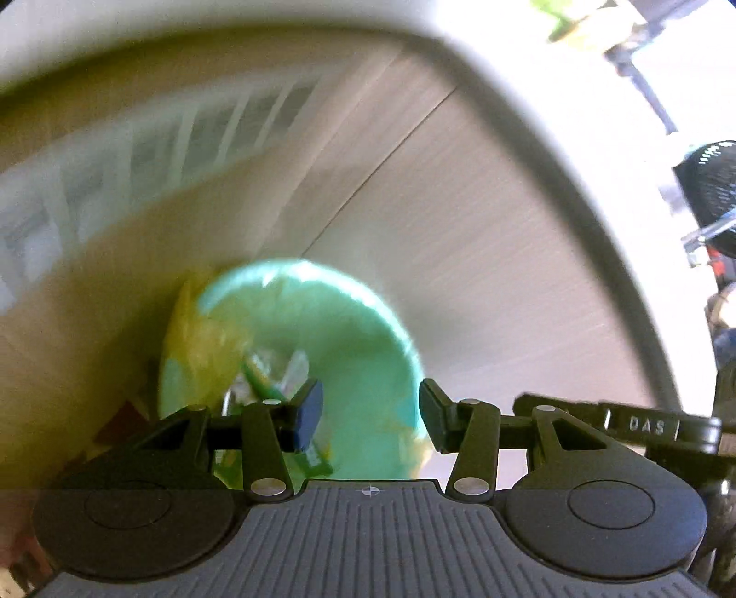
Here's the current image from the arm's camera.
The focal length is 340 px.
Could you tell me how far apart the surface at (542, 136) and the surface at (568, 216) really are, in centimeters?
7

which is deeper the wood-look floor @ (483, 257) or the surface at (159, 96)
wood-look floor @ (483, 257)

